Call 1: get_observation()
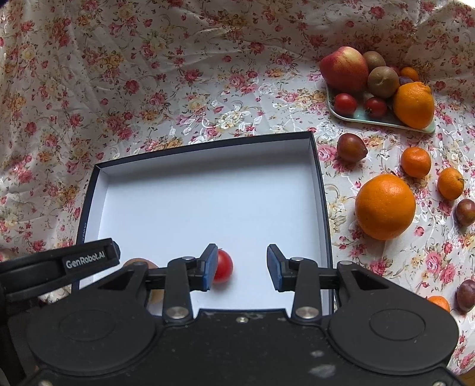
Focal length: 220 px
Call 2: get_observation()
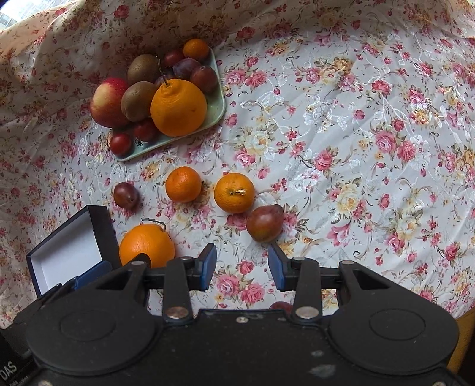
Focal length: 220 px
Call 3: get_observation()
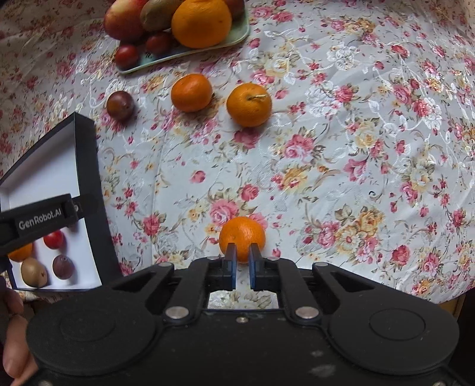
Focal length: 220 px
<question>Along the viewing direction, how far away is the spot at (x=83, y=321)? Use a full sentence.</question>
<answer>The depth of the spot at (x=83, y=321) is 4.2 centimeters.</answer>
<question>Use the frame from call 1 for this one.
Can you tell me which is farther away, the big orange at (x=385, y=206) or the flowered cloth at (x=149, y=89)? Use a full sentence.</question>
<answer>Of the big orange at (x=385, y=206) and the flowered cloth at (x=149, y=89), the one with the larger depth is the flowered cloth.</answer>
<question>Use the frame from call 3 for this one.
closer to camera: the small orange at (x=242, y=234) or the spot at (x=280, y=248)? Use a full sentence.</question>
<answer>Checking the small orange at (x=242, y=234) against the spot at (x=280, y=248), the one with less depth is the small orange at (x=242, y=234).</answer>
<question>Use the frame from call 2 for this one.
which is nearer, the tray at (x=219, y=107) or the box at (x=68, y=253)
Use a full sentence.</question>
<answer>Between the tray at (x=219, y=107) and the box at (x=68, y=253), the lens is nearest to the tray.</answer>
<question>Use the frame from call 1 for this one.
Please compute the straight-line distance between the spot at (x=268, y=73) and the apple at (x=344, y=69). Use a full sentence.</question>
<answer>The spot at (x=268, y=73) and the apple at (x=344, y=69) sit about 14.4 centimeters from each other.</answer>
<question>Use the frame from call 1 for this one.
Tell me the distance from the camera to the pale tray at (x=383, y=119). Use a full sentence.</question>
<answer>The pale tray at (x=383, y=119) lies at roughly 26.2 centimeters from the camera.</answer>
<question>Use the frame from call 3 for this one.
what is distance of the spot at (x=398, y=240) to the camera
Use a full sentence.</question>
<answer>From the lens, the spot at (x=398, y=240) is about 18.7 centimeters away.</answer>
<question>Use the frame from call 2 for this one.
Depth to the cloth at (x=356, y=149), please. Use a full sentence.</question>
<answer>In camera coordinates, the cloth at (x=356, y=149) has a depth of 21.9 centimeters.</answer>
